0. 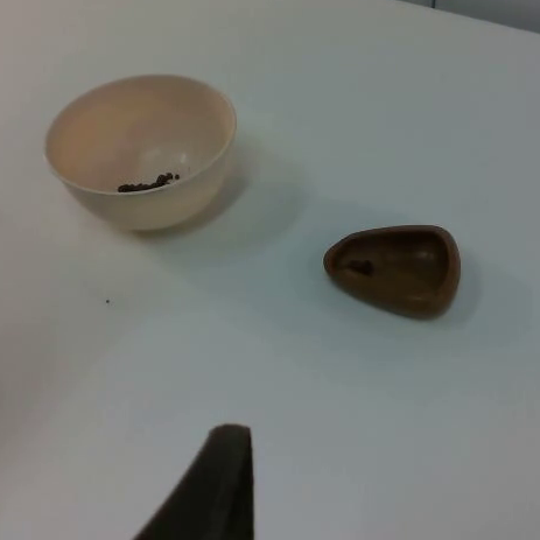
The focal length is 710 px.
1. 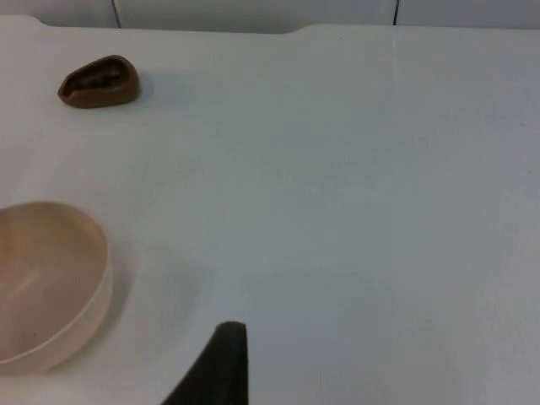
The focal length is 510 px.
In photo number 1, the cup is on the left.
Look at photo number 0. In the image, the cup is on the right.
